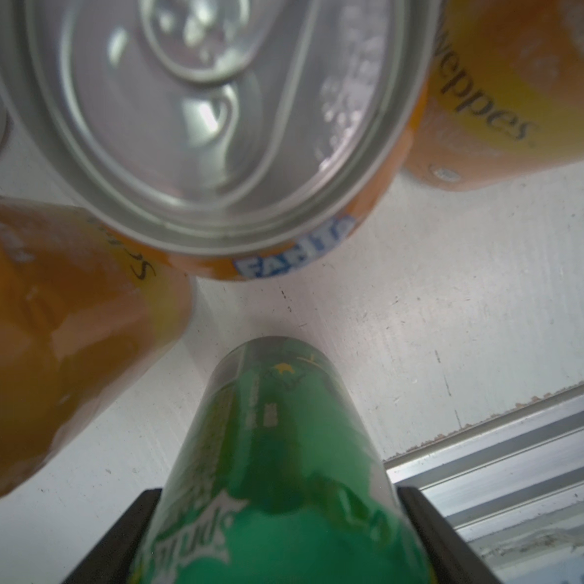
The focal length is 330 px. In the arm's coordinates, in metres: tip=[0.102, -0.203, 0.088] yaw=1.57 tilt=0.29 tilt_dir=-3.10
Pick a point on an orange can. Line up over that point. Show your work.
Orange can: at (567, 75)
Going straight down, the gripper lands at: (262, 381)
Offset right in the image ≈ 0.059 m
Offset up in the image ≈ 0.096 m
Image right, in the arm's axes = (cos(yaw), sin(yaw)) = (cos(1.57), sin(1.57)) = (0.001, 1.000)
Image up, in the arm's axes = (-sin(yaw), cos(yaw)) = (-1.000, 0.001)
Move = offset right × image right + offset up × image up = 0.059 × (0.001, 1.000) + 0.096 × (-1.000, 0.001) = (-0.096, 0.059) m
New position = tip + move = (0.102, -0.203) + (-0.096, 0.059) = (0.006, -0.144) m
Distance to move = √((-0.096)² + 0.059²) = 0.113 m
Lined up to begin with (within 0.02 m)? 0.113 ≥ 0.02, so no
